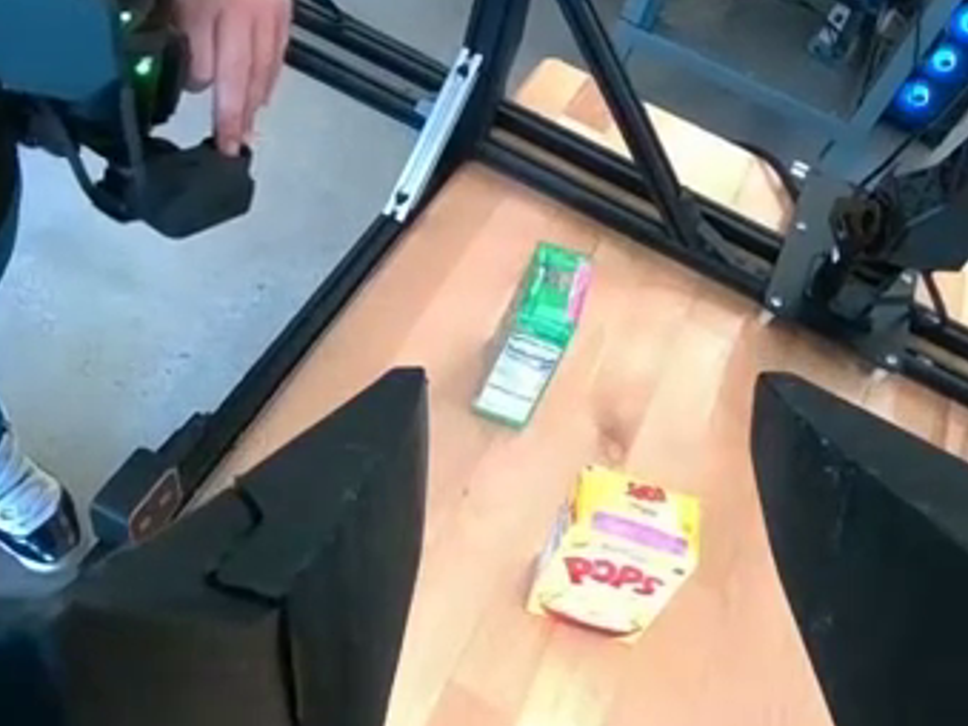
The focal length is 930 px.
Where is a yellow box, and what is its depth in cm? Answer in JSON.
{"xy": [621, 550], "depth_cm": 51.3}
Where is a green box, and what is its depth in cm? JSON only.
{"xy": [538, 327], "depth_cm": 59.1}
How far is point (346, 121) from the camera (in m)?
2.070
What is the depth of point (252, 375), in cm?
64.9
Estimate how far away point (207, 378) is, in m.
1.584
